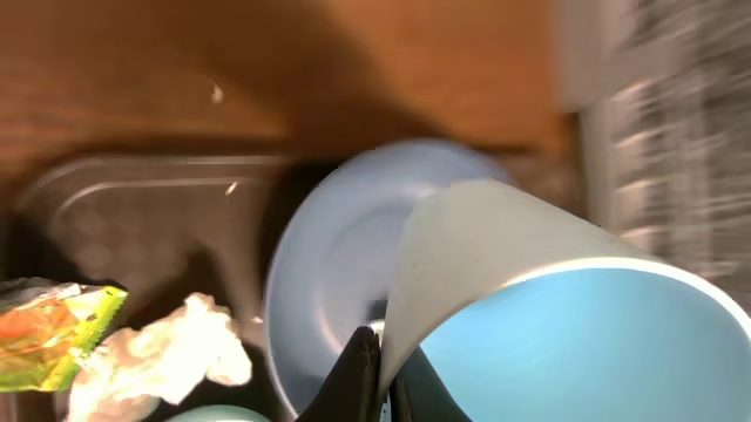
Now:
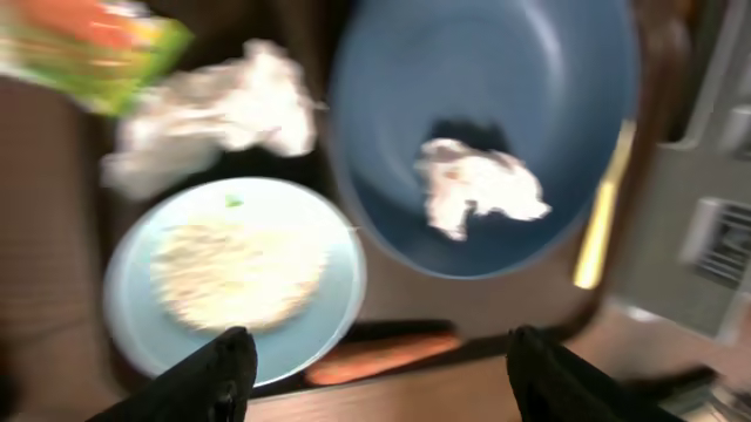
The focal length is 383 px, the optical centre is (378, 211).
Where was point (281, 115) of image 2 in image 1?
[218, 354]
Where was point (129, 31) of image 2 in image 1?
[66, 309]
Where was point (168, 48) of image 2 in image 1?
[105, 311]
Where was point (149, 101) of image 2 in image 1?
[89, 366]
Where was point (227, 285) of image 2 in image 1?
out of view
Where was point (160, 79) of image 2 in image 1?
[100, 338]
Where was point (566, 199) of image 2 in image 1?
hidden
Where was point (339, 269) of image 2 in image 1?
out of view
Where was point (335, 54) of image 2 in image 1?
[266, 270]
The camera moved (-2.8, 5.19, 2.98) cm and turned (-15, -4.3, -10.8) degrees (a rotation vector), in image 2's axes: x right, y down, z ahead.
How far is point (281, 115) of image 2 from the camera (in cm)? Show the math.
In image 1: (218, 354)
Lens distortion: small
With the camera's turn undone = (218, 354) rotated by (15, 4.3, 10.8) degrees = (245, 219)
Parallax in y = 219 - 115 = 104 px
Pixels from centre = 219 - 211 = 8 px
Depth = (focal length * move down - pixels from centre * move ahead) / parallax = (383 * 5.19 - 8 * 2.98) / 104 = (1987.77 - 23.84) / 104 = 1963.93 / 104 = 18.9 cm
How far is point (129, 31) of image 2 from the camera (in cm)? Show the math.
In image 1: (66, 309)
Lens distortion: small
With the camera's turn undone = (66, 309) rotated by (15, 4.3, 10.8) degrees = (112, 152)
Parallax in y = 152 - 31 = 121 px
Pixels from centre = 152 - 211 = -59 px
Depth = (focal length * move down - pixels from centre * move ahead) / parallax = (383 * 5.19 - (-59) * 2.98) / 121 = (1987.77 - (-175.82)) / 121 = 2163.59 / 121 = 17.9 cm
